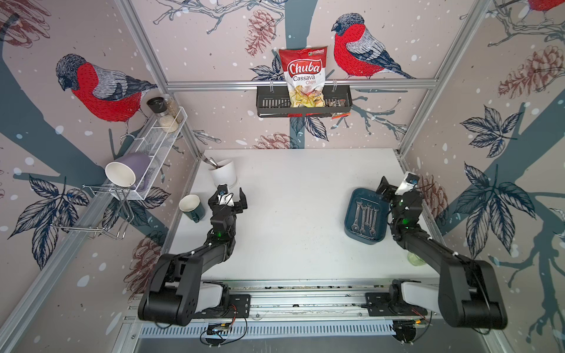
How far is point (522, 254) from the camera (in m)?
0.634
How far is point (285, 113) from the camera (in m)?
0.925
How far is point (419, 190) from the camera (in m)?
1.117
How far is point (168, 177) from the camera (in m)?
1.012
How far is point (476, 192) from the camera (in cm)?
78.6
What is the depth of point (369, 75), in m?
0.964
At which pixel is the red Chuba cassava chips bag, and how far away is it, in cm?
(304, 68), 81.5 cm
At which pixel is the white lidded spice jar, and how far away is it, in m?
(168, 123), 0.843 m
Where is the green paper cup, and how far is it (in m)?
(190, 204), 0.934 m
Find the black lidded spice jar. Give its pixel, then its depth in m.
(158, 104), 0.798 m
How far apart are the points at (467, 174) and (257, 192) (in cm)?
86.5
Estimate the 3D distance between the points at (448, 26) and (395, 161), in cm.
63.3
